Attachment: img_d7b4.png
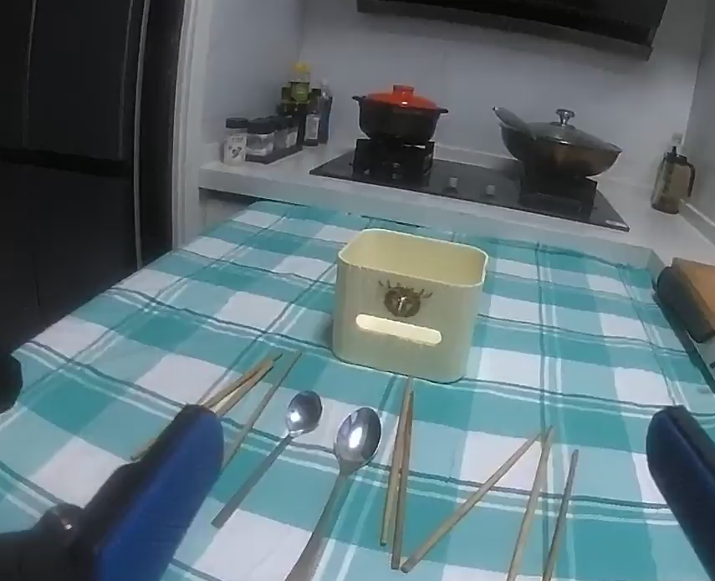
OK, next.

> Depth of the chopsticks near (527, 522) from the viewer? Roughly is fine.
It's roughly 388 mm from the lens.
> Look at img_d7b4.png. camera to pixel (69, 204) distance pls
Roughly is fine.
Somewhere near 1242 mm.
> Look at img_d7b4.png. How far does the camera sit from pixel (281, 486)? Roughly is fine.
The depth is 415 mm.
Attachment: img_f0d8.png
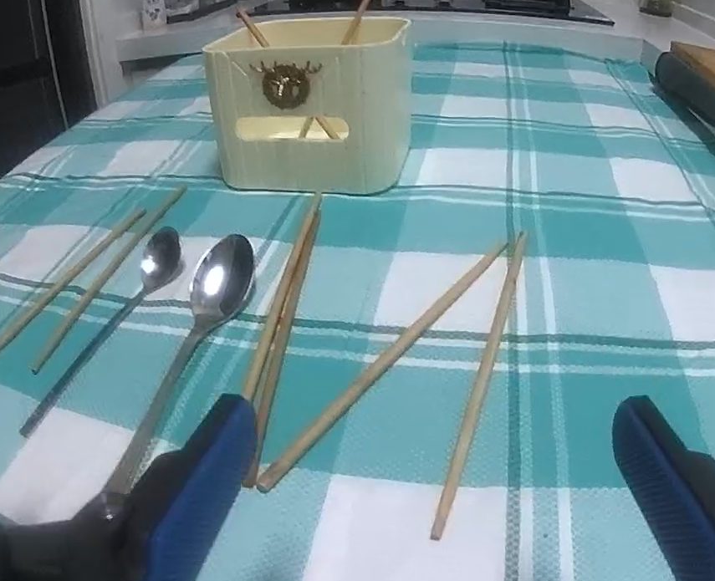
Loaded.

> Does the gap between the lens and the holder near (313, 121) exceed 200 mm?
Yes
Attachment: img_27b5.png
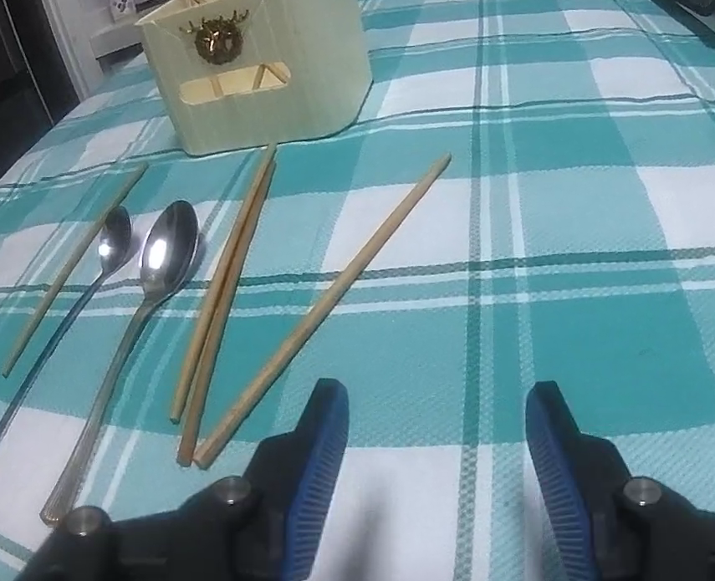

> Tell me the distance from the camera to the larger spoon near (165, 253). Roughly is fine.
Its depth is about 284 mm.
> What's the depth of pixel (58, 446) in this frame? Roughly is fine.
Close to 220 mm.
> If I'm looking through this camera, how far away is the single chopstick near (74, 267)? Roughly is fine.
Approximately 337 mm.
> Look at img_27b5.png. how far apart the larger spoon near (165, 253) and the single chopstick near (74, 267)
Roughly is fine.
~110 mm
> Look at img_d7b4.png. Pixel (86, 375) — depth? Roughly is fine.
The depth is 510 mm.
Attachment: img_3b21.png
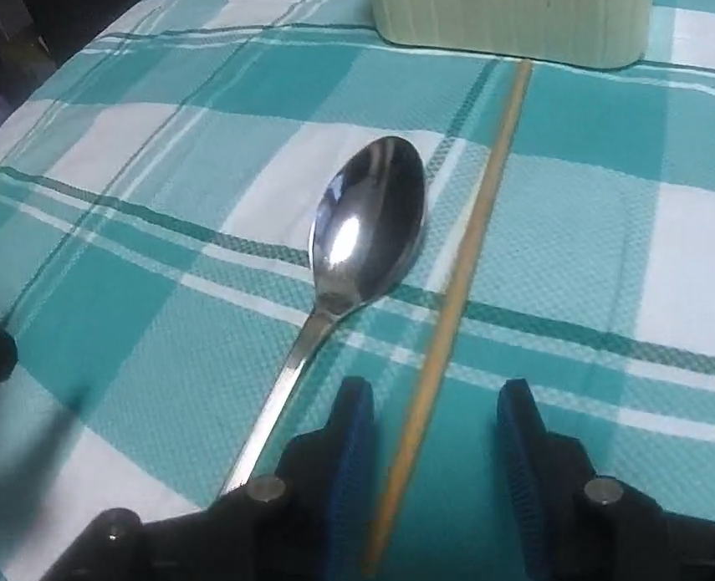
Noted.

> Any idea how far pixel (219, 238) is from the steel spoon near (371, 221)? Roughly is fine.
That's roughly 78 mm.
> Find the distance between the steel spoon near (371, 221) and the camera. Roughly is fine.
170 mm from the camera.
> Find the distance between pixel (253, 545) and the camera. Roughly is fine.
About 72 mm.
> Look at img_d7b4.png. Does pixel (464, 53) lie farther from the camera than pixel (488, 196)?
Yes
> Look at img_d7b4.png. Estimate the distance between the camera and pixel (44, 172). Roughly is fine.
The camera is 1238 mm from pixel (44, 172).
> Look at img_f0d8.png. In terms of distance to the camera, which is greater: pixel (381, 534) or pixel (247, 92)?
pixel (247, 92)
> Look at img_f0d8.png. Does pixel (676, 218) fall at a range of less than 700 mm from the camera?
Yes
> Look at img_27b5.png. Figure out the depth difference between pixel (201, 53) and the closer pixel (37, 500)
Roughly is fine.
About 142 mm further away.
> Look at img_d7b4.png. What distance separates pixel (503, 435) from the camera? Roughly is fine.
It's about 496 mm away.
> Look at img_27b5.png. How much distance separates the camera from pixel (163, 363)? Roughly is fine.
Approximately 246 mm.
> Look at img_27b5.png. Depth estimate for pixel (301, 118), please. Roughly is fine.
Estimated at 371 mm.
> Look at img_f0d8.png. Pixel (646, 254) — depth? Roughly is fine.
It's 324 mm away.
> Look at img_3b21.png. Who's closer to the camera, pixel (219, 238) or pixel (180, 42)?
Pixel (219, 238) is closer.
